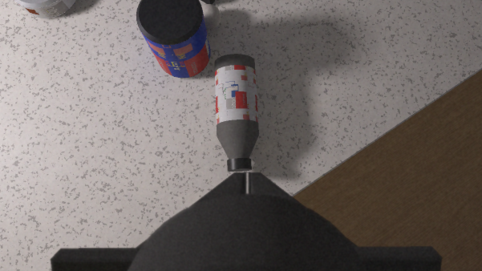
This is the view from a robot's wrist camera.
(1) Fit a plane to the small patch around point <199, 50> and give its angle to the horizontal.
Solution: 90 degrees
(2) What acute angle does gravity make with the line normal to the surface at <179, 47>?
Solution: 90 degrees
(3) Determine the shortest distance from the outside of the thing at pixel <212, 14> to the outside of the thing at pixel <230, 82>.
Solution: 2.3 inches
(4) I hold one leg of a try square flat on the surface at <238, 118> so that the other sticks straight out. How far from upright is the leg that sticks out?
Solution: 4 degrees
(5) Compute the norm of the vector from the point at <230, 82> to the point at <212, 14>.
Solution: 4.3 inches
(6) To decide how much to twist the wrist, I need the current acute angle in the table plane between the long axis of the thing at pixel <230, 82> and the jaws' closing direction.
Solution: 87 degrees
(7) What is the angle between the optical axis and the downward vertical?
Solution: 12 degrees
